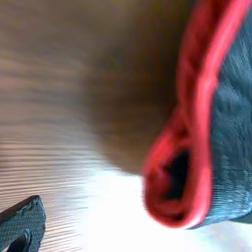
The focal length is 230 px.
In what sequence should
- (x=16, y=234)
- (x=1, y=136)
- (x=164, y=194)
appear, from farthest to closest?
(x=164, y=194) → (x=1, y=136) → (x=16, y=234)

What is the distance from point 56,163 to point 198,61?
0.287 ft

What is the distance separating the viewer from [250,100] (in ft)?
0.385

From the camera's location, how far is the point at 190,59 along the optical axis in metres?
0.108

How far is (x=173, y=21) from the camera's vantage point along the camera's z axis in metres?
0.127

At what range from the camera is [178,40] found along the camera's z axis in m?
0.132

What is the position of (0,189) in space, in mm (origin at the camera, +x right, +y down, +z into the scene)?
(-58, 30, 115)

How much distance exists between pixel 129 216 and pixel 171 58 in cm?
10.7

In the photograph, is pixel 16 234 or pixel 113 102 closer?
pixel 16 234

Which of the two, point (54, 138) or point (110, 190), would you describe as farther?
point (110, 190)

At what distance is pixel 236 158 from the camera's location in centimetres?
11.0

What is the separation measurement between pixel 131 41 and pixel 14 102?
0.064 m

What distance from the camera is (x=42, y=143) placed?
0.383 ft

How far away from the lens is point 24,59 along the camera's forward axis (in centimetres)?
10.3

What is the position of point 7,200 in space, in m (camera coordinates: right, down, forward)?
(-0.057, 0.036, 0.118)

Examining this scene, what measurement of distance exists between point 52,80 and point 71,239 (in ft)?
0.308

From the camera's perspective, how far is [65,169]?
0.126 meters
